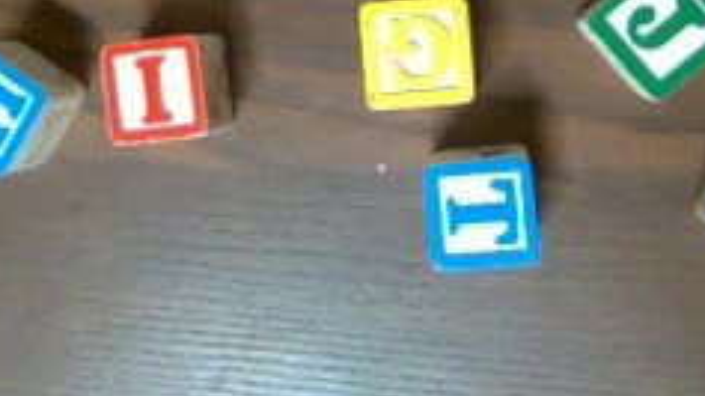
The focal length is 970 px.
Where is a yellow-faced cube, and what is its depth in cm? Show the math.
Location: (414, 31)
Edge pixels: (362, 58), (469, 47)
Size in the image = √((469 − 362)² + (58 − 47)²) = 108 px
Real size ≈ 3.0 cm
Depth = focal length × real size ÷ size in the image = 970 × 3.0 ÷ 108 = 26.9 cm
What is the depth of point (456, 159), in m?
0.278
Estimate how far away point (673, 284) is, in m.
0.292
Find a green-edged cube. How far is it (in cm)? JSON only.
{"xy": [658, 25], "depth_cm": 26.0}
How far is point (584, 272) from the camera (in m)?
0.296
